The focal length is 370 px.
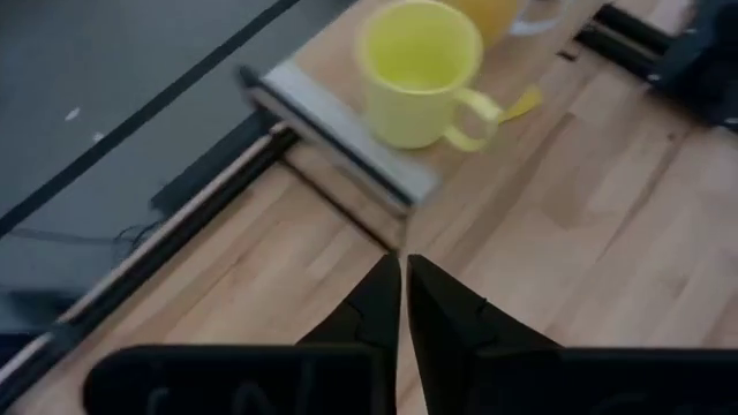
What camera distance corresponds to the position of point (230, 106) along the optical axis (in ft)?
4.785

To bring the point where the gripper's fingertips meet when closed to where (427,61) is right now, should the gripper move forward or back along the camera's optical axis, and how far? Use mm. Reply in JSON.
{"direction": "forward", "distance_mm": 183}

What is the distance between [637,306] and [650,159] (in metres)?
0.202

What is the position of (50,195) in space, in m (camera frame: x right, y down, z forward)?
(-1.182, -0.059, 1.358)

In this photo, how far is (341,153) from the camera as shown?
339mm

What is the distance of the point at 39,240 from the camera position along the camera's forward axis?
1.271 metres

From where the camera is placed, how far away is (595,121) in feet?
1.693

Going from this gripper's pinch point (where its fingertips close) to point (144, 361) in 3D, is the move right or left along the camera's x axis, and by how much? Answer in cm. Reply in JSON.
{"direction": "left", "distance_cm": 3.1}

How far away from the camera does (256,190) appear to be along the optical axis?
486 mm

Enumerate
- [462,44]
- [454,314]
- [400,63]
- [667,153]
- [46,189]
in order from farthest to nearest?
[46,189] > [667,153] > [400,63] > [462,44] > [454,314]

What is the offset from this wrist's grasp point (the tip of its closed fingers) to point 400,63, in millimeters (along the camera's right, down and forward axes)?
(13, -136, 185)

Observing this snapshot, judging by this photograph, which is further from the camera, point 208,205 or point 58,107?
point 58,107

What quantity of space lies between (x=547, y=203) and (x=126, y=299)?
527 mm

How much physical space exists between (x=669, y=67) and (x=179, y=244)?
0.688m

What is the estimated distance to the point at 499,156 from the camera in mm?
499

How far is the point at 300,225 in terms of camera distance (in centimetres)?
46.8

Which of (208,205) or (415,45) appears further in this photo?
(208,205)

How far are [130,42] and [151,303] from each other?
5.228 ft

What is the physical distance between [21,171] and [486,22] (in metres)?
1.731

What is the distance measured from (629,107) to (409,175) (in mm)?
401

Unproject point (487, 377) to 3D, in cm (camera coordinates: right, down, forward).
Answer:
(1.6, 2.3, 5.2)

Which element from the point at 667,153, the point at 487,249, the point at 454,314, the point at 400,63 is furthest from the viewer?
the point at 667,153

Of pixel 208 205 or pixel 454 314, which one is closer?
pixel 454 314

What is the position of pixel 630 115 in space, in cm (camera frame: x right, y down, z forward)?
(36.3, -13.4, 51.9)

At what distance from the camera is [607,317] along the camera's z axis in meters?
0.426

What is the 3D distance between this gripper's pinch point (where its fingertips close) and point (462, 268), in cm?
35.6

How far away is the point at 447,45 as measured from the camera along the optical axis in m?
0.278
